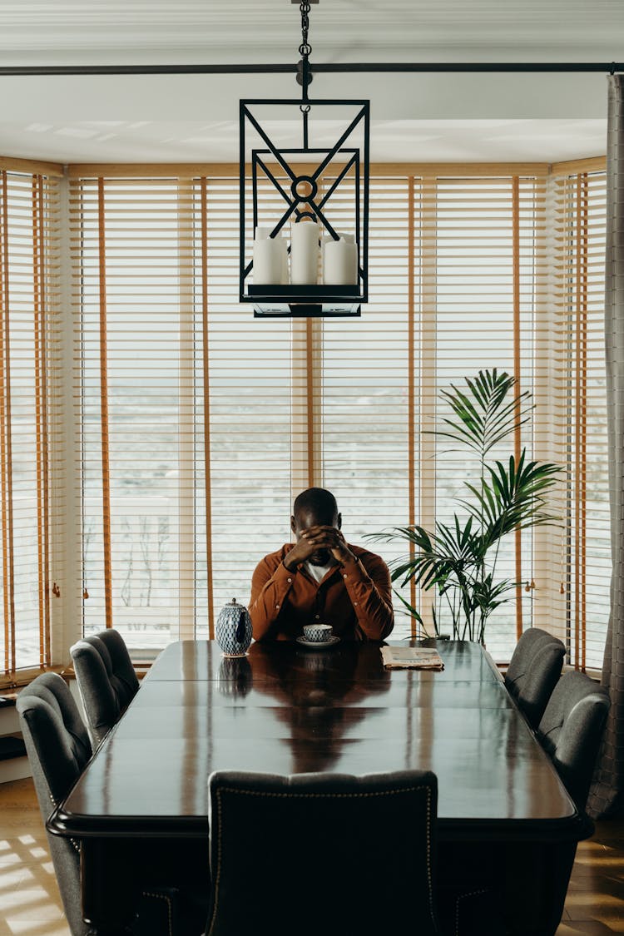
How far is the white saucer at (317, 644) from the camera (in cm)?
311.9
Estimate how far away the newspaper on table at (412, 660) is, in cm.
297.9
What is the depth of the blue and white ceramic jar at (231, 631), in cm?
297.7
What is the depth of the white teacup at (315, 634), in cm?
311.5
